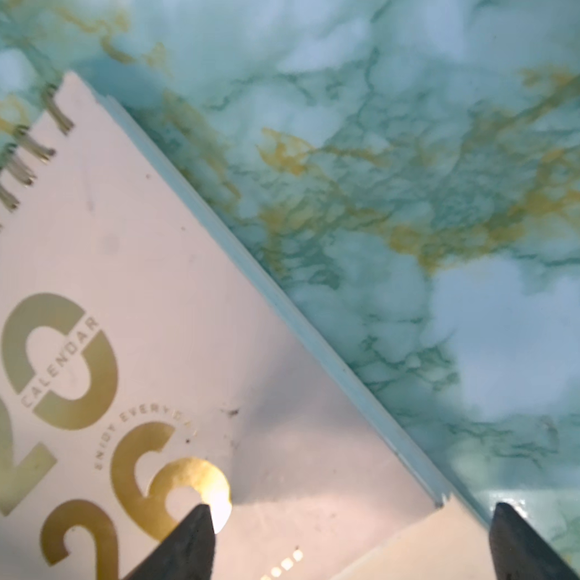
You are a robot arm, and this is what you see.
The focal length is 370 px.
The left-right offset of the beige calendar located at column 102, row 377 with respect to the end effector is 3 inches to the left.
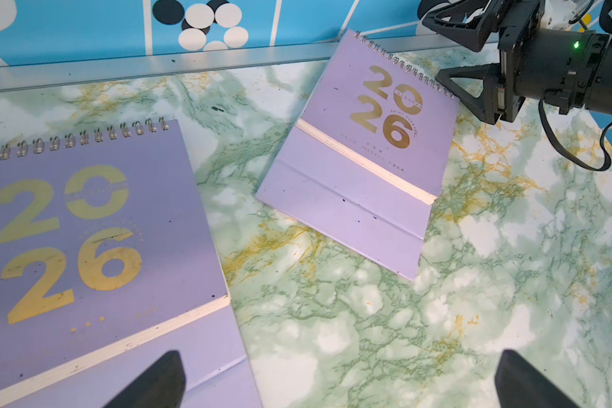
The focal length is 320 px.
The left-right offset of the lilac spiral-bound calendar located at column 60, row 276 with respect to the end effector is 6 inches to the left.
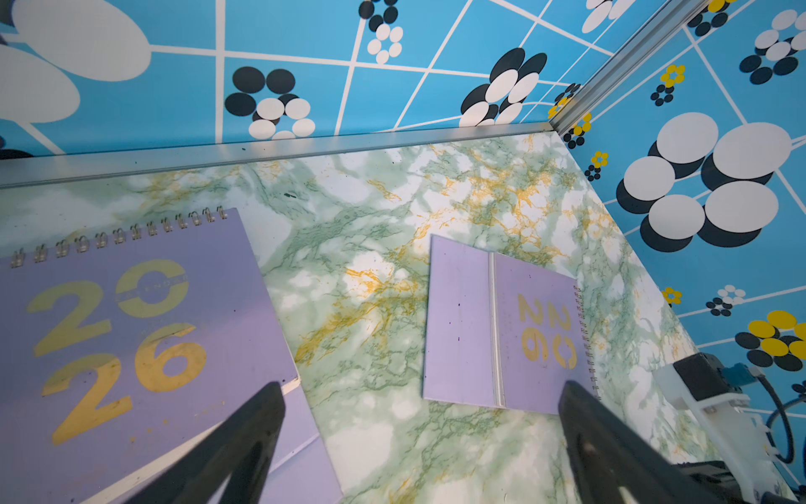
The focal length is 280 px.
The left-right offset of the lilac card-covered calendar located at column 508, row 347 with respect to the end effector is 4 inches to the right.
